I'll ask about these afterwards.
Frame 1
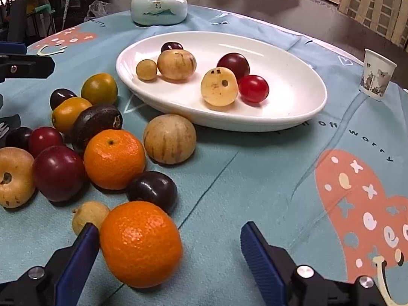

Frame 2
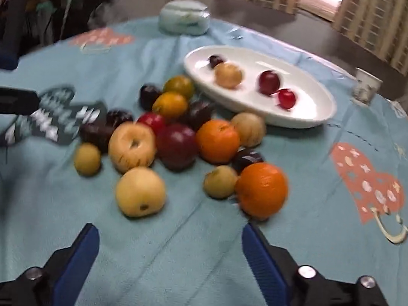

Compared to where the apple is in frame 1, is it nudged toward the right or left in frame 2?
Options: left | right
right
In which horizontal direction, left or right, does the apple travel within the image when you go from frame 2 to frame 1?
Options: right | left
left
